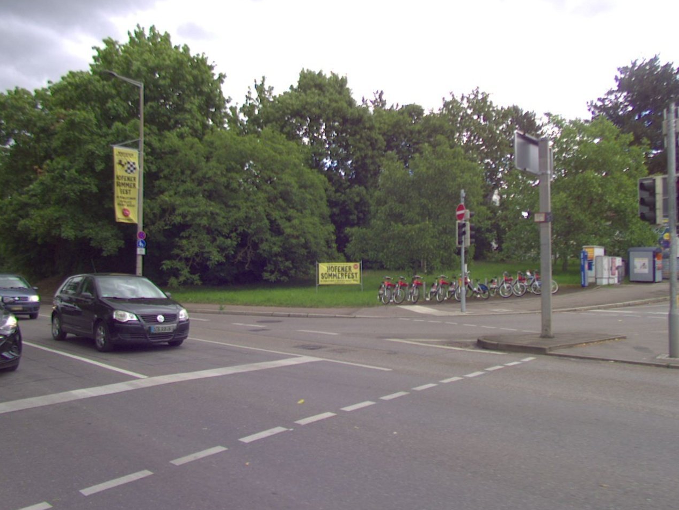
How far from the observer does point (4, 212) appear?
33048 millimetres

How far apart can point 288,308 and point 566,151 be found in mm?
21423

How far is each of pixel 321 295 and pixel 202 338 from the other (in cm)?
1181

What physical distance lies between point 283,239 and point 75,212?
11.2m

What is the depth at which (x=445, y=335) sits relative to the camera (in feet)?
42.3

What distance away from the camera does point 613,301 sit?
20.4m

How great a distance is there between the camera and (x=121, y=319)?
9583 mm

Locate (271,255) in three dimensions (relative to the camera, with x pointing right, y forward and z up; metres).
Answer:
(-3.78, 29.56, 0.01)

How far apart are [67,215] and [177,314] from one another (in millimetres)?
21199

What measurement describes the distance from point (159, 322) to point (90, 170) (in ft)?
72.3

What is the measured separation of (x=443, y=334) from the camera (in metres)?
13.0

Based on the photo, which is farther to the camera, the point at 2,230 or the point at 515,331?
the point at 2,230

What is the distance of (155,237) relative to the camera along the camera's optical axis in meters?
30.2

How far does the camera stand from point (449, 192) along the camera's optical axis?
87.3 feet

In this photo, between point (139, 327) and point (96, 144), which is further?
point (96, 144)

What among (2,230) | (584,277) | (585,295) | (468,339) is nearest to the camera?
(468,339)

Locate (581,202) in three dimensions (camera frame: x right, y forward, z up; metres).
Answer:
(16.15, 35.94, 3.43)

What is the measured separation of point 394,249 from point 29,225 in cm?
2100

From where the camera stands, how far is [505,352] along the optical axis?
10.2 m

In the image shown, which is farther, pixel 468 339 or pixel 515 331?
pixel 515 331

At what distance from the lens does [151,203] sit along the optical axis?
1125 inches

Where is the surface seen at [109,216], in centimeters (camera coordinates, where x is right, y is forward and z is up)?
(-1297, 3009, 210)

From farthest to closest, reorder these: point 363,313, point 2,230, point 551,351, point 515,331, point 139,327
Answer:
point 2,230 > point 363,313 > point 515,331 > point 551,351 > point 139,327
